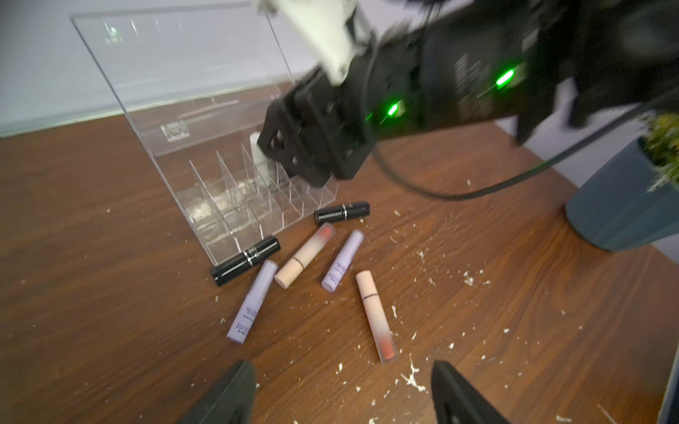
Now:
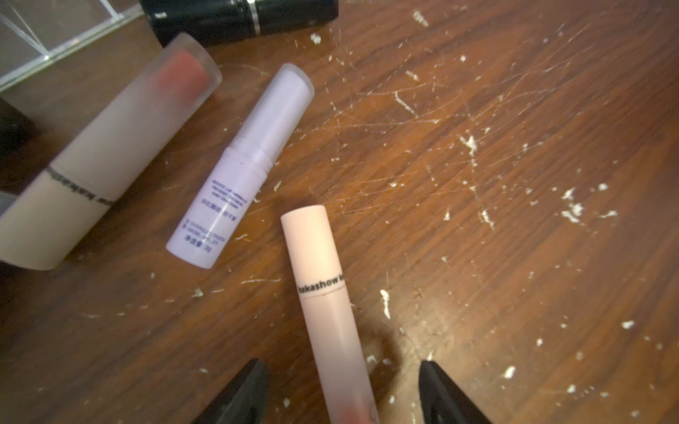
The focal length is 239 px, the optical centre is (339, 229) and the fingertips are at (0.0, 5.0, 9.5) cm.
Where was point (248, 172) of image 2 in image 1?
[346, 259]
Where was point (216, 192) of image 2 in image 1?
[338, 265]
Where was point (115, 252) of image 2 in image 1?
[300, 286]
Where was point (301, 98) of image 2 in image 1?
[360, 238]
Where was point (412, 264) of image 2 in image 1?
[403, 297]
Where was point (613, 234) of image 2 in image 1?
[490, 290]
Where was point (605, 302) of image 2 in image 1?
[492, 319]
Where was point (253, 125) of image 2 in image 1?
[346, 246]
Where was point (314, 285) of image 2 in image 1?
[368, 295]
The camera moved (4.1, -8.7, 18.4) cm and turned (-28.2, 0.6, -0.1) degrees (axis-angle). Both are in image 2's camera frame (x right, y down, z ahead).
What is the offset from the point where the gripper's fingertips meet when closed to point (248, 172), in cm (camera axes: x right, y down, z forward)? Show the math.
In image 1: (346, 259)
Lens distortion: small
Without the rotation = (346, 259) rotated by (28.2, -0.6, 0.1) degrees = (344, 137)
Parallax in x = 344 - 248 = 96 px
Pixels from centre = 344 - 339 = 5 px
Depth = (focal length * move right - pixels from centre * move ahead) / parallax = (239 * 4.1 - 5 * 18.4) / 96 = (979.9 - 92) / 96 = 887.9 / 96 = 9.2 cm
Right of the camera = (x - centre x) * depth / focal length = (248 - 339) * 9.2 / 239 = -3.5 cm
Down from the camera = (y - centre y) * depth / focal length = (172 - 229) * 9.2 / 239 = -2.2 cm
Offset = (right, down, depth) - fingertips = (-3.5, -2.2, 9.2) - (0.0, 5.0, 9.5) = (-3.5, -7.2, -0.3) cm
Between the fingers? no
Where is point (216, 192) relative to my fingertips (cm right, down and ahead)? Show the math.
In image 1: (338, 265)
Lens distortion: small
Without the rotation = (338, 265) rotated by (28.2, -0.6, 0.1) degrees = (335, 144)
Parallax in x = 335 - 216 = 119 px
Pixels from centre = 335 - 339 = -4 px
Depth = (focal length * move right - pixels from centre * move ahead) / parallax = (239 * 4.1 - (-4) * 18.4) / 119 = (979.9 - (-73.6)) / 119 = 1053.5 / 119 = 8.9 cm
Right of the camera = (x - centre x) * depth / focal length = (216 - 339) * 8.9 / 239 = -4.6 cm
Down from the camera = (y - centre y) * depth / focal length = (192 - 229) * 8.9 / 239 = -1.4 cm
Offset = (right, down, depth) - fingertips = (-4.6, -1.4, 8.9) - (0.0, 5.0, 9.5) = (-4.6, -6.4, -0.6) cm
Between the fingers? no
